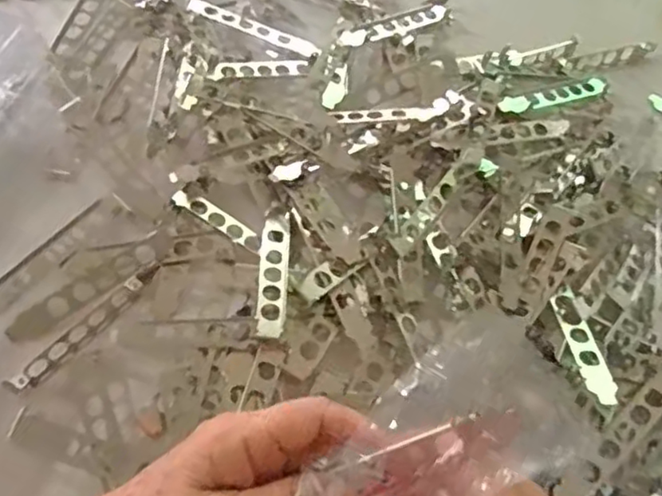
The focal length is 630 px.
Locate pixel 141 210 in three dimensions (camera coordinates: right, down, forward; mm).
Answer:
(-143, -29, 472)

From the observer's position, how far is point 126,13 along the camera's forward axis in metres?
0.55

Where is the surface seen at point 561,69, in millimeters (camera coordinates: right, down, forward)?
(213, -164, 577)

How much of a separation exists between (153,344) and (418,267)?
19.1 centimetres

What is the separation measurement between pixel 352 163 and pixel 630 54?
319 millimetres

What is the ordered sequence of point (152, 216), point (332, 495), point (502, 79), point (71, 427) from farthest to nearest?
1. point (502, 79)
2. point (152, 216)
3. point (71, 427)
4. point (332, 495)

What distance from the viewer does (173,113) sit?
500 millimetres

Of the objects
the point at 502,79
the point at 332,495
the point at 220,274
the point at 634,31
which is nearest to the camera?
the point at 332,495

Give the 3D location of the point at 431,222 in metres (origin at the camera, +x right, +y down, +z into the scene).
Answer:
(0.075, -0.019, 0.466)

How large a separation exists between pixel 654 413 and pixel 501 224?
6.34 inches

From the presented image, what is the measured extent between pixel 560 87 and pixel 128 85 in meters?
0.37

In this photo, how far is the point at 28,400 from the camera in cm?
39.1

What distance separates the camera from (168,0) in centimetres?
55.4

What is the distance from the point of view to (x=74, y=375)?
1.325 ft

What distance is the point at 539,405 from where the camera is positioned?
1.372ft

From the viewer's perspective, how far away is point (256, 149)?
0.49 m

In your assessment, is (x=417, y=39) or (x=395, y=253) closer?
(x=395, y=253)

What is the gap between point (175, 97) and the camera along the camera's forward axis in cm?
50.3

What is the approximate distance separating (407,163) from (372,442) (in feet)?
0.82

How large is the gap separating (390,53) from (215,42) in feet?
0.51

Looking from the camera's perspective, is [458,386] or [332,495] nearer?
[332,495]

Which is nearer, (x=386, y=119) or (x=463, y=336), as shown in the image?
(x=463, y=336)

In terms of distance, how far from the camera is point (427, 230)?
0.46m
